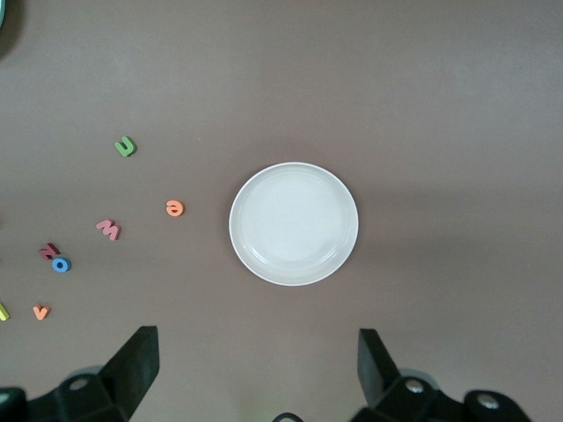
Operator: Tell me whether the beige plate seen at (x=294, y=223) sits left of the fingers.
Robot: No
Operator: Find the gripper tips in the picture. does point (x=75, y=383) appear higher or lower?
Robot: Lower
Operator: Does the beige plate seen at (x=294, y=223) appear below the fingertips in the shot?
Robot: No
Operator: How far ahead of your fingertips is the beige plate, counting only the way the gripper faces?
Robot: 38.1 centimetres
